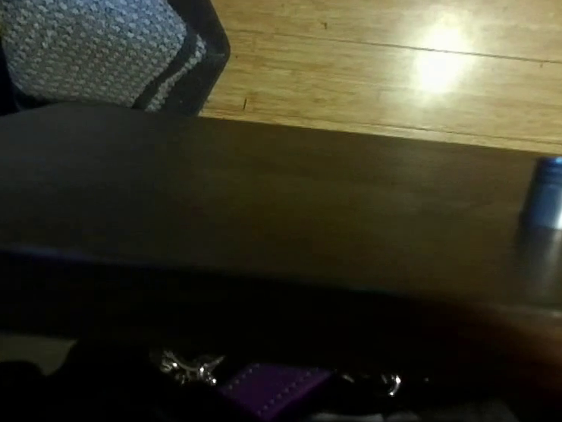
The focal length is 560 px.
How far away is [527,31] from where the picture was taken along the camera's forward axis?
1007 mm

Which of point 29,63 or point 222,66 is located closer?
point 29,63

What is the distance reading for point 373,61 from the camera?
1.00 meters

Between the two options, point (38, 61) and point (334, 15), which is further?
point (334, 15)

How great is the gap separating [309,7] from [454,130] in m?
0.33

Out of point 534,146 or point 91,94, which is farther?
point 534,146

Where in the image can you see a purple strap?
[275, 387]

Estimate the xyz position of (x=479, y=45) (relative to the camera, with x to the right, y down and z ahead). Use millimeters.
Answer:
(329, -277, 1008)

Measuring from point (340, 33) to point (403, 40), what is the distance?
10.7 centimetres

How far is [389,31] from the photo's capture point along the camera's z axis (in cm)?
99.2

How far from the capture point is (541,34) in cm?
101.0

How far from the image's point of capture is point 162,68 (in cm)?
94.4

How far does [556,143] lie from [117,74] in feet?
2.53

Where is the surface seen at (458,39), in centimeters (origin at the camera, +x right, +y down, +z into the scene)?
(29.4, -28.7, 100.3)

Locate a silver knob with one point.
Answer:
(557,193)

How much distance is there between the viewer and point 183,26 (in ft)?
3.07

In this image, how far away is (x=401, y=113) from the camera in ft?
3.37

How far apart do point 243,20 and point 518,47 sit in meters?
0.46

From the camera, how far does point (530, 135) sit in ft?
3.44
